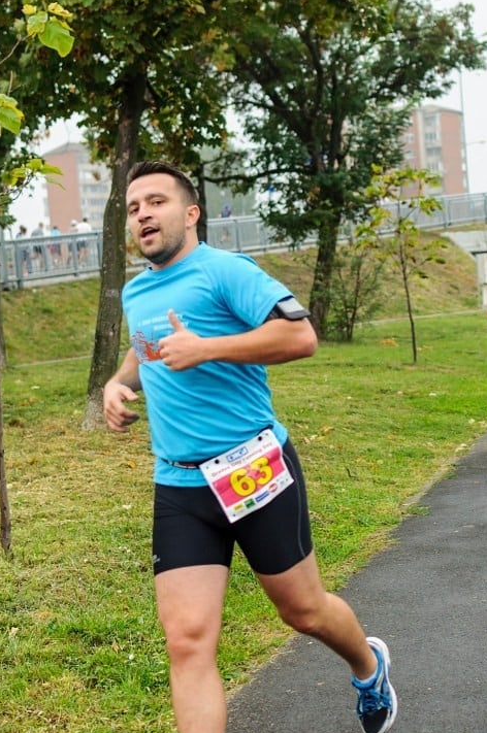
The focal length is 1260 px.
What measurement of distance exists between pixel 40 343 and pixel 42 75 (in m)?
13.7

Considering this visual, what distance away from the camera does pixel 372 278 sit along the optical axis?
2626 cm

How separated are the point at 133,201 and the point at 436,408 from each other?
12.4 m

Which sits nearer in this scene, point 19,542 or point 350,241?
point 19,542

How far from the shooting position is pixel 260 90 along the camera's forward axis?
2824cm

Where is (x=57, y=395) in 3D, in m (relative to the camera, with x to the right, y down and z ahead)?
(-2.38, 0.37, 16.16)

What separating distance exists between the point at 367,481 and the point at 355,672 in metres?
6.33

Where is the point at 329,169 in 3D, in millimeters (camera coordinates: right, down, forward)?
(1872, -4278, 27373)

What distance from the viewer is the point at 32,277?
3116cm

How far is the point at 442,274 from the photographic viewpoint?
145 ft

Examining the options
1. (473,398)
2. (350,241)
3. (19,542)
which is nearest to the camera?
(19,542)

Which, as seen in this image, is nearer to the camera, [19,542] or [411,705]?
[411,705]

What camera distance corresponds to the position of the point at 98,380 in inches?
527

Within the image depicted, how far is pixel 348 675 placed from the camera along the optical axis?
547 centimetres

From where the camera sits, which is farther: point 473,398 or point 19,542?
point 473,398

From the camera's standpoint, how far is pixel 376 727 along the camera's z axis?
4.51 meters

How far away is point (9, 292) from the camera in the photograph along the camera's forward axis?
30.1 metres

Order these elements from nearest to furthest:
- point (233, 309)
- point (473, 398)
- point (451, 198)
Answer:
point (233, 309) < point (473, 398) < point (451, 198)

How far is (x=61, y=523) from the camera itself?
8.67 m

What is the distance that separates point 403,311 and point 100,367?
2429 centimetres

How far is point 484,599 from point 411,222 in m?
15.2

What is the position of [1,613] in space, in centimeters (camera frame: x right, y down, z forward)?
(-127, 131, 664)

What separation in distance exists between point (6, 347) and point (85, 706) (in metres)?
22.0
